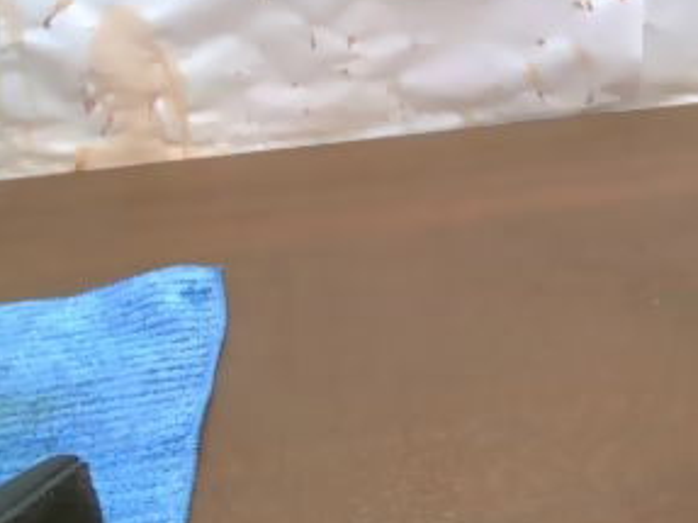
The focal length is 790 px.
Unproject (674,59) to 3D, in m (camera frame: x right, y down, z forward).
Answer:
(0.264, -0.164, 0.603)

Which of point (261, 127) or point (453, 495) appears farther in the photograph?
point (261, 127)

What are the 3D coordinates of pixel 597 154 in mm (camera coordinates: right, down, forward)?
(182, -78, 556)

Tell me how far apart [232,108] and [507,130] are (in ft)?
0.696

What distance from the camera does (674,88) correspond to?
61.5cm

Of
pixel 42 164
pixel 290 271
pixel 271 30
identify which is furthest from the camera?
pixel 42 164

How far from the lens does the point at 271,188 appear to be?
0.565 meters

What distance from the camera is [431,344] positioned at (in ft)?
1.303

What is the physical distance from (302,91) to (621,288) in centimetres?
29.9

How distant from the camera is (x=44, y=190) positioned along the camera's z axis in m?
0.599

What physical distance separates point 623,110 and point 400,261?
278mm

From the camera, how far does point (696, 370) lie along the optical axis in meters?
0.356

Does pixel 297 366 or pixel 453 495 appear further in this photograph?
pixel 297 366

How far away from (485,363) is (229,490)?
0.426ft

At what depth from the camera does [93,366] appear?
0.412 meters

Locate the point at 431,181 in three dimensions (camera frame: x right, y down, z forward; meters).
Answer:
(0.059, -0.056, 0.546)

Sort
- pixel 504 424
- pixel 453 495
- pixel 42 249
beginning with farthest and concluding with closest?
pixel 42 249
pixel 504 424
pixel 453 495

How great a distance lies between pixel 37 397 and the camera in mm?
397

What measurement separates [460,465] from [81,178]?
39.8cm

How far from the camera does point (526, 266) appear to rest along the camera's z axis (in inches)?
17.59

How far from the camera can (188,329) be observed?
426mm

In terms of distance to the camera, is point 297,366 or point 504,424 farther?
point 297,366

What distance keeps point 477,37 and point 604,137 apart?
0.405 ft
